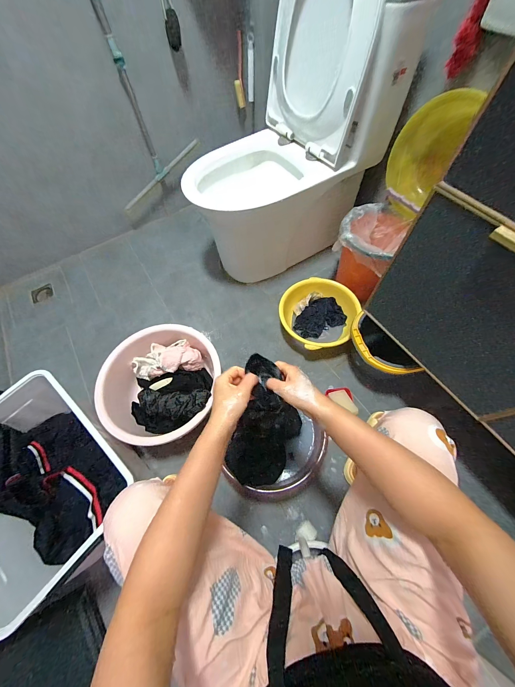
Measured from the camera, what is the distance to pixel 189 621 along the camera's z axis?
12.98 inches

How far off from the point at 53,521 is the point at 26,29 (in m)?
1.377

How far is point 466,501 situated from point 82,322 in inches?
50.93

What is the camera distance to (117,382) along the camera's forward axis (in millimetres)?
815

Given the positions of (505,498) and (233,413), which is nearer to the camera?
(233,413)

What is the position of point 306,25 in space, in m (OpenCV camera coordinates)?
(0.129, -0.848, 0.663)

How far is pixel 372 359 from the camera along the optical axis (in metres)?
0.741

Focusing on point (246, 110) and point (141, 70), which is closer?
point (141, 70)

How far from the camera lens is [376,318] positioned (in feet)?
2.277

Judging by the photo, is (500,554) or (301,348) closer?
(500,554)

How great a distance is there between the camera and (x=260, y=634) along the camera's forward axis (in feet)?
1.176

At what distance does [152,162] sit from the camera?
1.074 meters

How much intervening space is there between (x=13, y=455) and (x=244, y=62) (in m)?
1.499

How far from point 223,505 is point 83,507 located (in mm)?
376

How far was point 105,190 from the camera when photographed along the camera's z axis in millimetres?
1127

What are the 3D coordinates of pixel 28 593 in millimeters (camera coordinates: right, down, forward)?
(-464, 507, 504)

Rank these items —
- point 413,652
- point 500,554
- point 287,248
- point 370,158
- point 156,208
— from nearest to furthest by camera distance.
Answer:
point 500,554 → point 413,652 → point 370,158 → point 287,248 → point 156,208

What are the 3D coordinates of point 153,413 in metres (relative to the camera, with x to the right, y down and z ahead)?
(-0.322, 0.218, 0.767)

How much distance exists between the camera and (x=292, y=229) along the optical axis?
1.002m

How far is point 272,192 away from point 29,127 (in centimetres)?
89.9

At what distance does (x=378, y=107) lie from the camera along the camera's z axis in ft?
2.250

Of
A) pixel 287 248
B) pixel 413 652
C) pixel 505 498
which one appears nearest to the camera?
pixel 413 652

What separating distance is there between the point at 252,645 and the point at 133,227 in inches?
59.90
